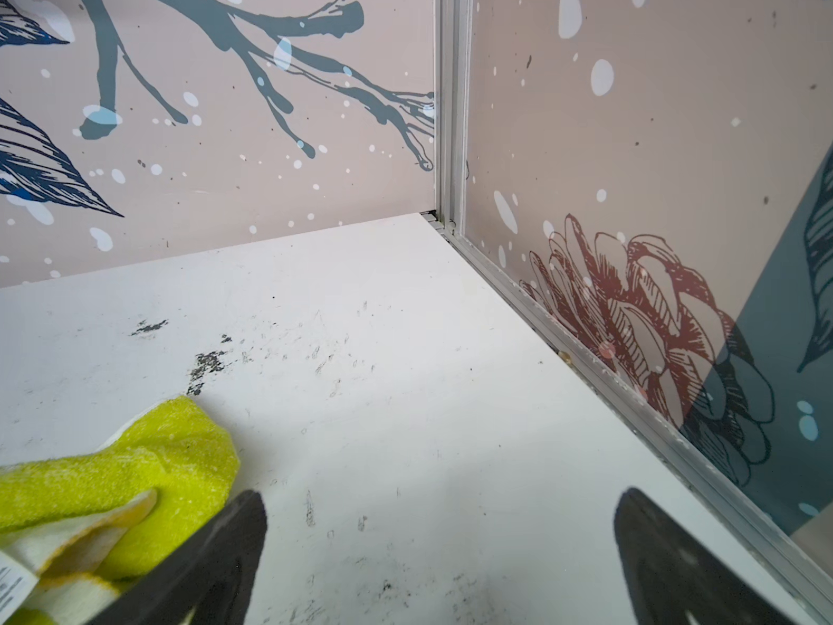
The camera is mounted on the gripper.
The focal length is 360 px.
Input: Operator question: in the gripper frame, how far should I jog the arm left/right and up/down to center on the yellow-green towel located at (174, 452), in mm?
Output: Move 131mm to the left and 50mm down.
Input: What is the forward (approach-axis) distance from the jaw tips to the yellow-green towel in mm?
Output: 62mm more.
